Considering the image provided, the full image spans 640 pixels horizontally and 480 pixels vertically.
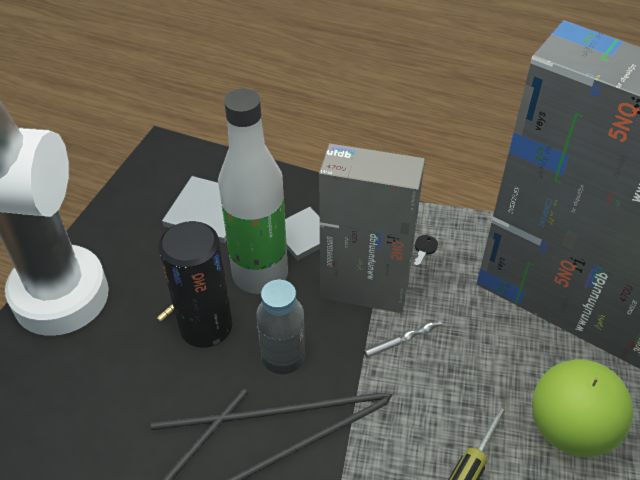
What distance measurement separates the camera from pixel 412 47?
2.486m

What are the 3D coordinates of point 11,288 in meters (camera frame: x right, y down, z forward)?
(-0.306, 0.048, 0.758)

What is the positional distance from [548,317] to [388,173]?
0.244 m

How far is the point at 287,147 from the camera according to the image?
2175 mm

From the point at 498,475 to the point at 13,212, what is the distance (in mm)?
472

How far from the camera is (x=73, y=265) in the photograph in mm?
745

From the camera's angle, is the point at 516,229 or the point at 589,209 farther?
the point at 516,229

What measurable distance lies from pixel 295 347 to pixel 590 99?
0.332m

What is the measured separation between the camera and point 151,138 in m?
0.954

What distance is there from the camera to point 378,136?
220.3 centimetres

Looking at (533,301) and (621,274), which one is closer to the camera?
(621,274)

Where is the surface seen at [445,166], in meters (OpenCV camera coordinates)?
(0.349, -0.204, 2.121)

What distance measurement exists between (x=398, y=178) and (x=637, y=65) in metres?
0.203

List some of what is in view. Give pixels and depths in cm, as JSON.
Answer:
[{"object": "key", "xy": [425, 247], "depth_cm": 83.0}, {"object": "can", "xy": [196, 282], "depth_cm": 67.0}]

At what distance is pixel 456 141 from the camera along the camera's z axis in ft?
7.177

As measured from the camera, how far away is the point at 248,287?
790mm

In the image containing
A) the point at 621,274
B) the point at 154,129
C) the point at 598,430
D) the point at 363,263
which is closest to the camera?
the point at 598,430

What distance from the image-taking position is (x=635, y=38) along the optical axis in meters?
2.512
